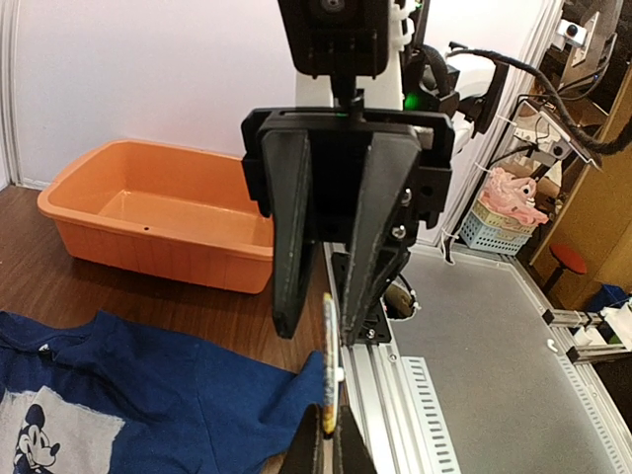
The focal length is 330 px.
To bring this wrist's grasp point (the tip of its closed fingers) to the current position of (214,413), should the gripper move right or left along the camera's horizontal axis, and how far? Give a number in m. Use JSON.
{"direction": "left", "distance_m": 0.105}

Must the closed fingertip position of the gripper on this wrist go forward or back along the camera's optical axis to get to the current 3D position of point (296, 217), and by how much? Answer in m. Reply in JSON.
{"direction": "forward", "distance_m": 0.021}

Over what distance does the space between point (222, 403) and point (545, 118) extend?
2.236 ft

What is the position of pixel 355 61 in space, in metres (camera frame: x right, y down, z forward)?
(0.011, -0.064, 0.104)

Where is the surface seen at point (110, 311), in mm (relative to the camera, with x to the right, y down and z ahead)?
(-277, 84, 363)

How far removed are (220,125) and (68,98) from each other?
1.088ft

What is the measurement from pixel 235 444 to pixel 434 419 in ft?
0.823

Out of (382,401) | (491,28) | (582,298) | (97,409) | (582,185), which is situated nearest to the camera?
(97,409)

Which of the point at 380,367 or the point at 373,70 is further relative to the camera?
the point at 380,367

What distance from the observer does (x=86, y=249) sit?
38.5cm

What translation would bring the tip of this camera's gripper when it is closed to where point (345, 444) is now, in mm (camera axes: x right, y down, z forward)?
(4, -6, -24)

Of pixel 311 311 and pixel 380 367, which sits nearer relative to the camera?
pixel 380 367

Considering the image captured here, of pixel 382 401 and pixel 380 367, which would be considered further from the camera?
pixel 380 367

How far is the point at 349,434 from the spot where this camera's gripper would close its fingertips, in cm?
2.2

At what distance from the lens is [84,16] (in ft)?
1.288

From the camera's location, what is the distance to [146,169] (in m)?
0.561

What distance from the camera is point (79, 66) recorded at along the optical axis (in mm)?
445

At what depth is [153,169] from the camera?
0.564 m

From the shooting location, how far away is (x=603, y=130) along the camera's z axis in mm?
1917

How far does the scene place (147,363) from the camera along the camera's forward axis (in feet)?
0.975

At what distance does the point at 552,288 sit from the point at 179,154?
9.073ft

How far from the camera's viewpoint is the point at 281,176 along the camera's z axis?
0.121m

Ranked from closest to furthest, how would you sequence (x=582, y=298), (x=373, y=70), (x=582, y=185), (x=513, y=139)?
(x=373, y=70), (x=513, y=139), (x=582, y=298), (x=582, y=185)

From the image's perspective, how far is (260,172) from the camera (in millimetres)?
155

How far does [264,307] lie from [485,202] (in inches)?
23.85

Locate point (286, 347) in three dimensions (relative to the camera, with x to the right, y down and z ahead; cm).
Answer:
(-4.9, 12.9, 41.2)

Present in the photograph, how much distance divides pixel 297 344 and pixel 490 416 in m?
0.292
